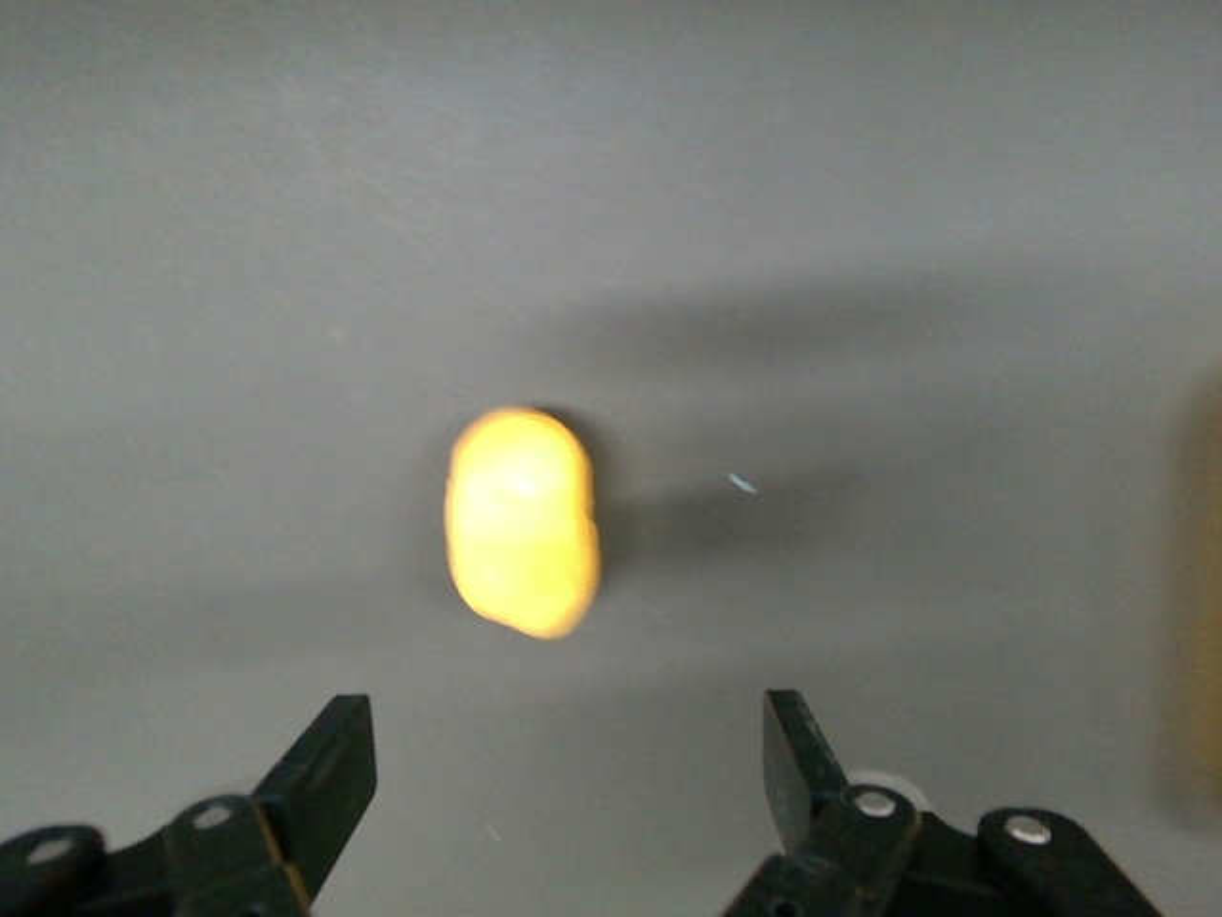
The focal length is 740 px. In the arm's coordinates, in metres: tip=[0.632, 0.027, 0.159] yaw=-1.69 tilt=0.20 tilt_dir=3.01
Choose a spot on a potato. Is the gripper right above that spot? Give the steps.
Potato: pixel (520, 520)
Where the gripper would land: (590, 535)
Error right in the picture ≈ -0.025 m
Error up in the picture ≈ 0.010 m
Picture right, in the arm's axes = (cos(yaw), sin(yaw)) = (cos(-1.69), sin(-1.69)) = (-0.119, -0.993)
Picture up, in the arm's axes = (-sin(yaw), cos(yaw)) = (0.993, -0.119)
Move = error right · picture right + error up · picture up = -0.025 · (-0.119, -0.993) + 0.010 · (0.993, -0.119) = (0.013, 0.024) m
Target = tip + move = (0.632, 0.027) + (0.013, 0.024) = (0.645, 0.051) m
Length of the move = √(0.013² + 0.024²) = 0.027 m
Lined up (within 0.02 m)? 0.027 ≥ 0.02, so no
